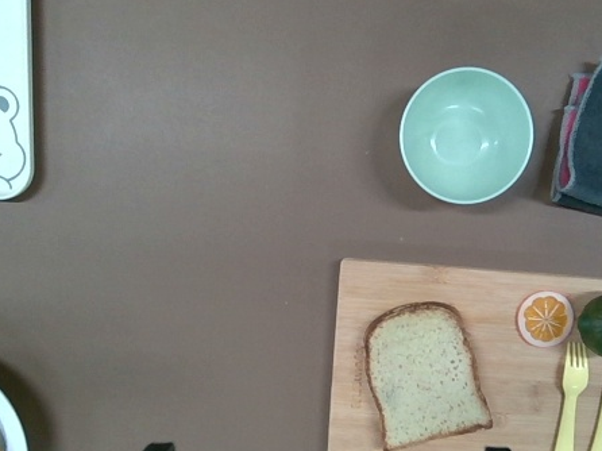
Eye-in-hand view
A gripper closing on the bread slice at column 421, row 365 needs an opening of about 11.0 cm.
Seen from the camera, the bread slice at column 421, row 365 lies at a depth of 52.0 cm.
